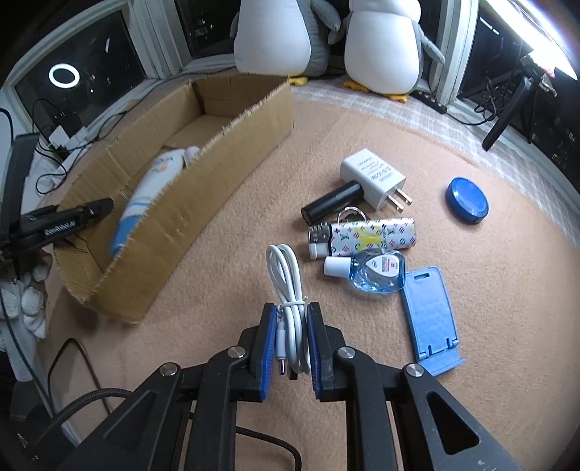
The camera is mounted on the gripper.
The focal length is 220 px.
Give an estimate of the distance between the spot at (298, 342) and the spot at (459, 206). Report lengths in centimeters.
Best guess: 18.0cm.
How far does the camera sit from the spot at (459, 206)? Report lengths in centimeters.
The camera is 15.7cm from the spot at (459, 206).
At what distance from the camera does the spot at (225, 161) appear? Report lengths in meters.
Estimated at 0.151m.
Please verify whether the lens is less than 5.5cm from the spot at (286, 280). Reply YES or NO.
NO
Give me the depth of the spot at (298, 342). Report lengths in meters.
Roughly 0.104m from the viewpoint.
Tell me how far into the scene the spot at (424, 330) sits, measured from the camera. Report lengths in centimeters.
It's roughly 12.5cm from the lens.
